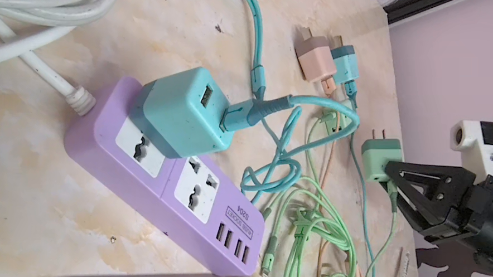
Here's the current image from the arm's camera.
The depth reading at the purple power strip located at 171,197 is 23.0 cm.
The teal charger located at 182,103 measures 5.1 cm across.
